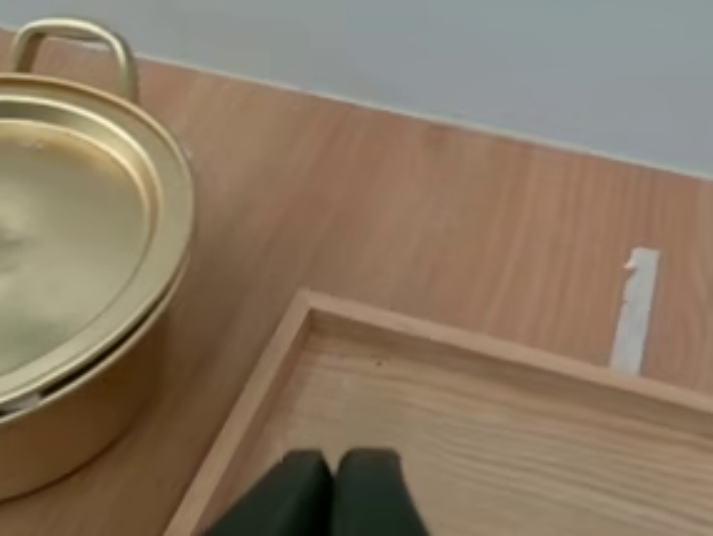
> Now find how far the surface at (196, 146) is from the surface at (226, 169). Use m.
~0.022 m
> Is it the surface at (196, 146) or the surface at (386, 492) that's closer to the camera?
the surface at (386, 492)
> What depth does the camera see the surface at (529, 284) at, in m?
~0.415 m
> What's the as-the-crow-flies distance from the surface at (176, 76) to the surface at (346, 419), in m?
~0.243 m
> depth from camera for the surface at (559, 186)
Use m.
~0.458 m
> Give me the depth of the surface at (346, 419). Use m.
~0.361 m
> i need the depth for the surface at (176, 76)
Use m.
~0.521 m
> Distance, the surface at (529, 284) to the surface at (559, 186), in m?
~0.067 m
